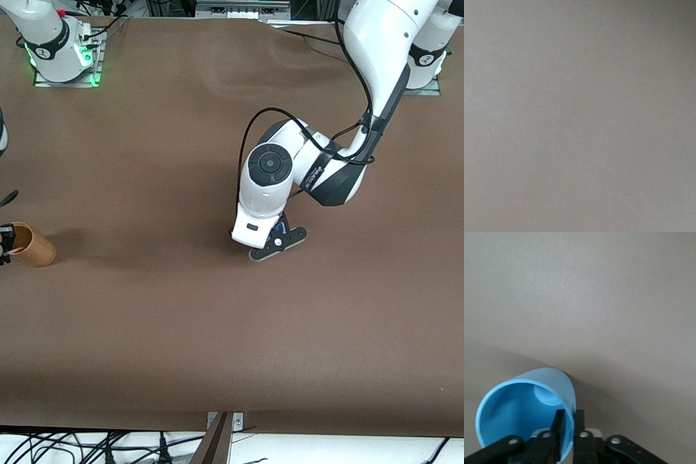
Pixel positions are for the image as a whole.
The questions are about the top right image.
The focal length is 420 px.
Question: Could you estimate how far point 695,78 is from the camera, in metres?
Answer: 0.377 m

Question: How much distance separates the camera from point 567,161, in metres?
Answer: 0.358 m

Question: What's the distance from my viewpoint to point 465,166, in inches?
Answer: 13.8 in

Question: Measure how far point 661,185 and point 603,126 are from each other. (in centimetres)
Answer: 7.2 cm

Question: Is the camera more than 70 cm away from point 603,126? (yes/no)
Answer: No

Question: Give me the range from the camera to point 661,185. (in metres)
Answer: 0.363 m

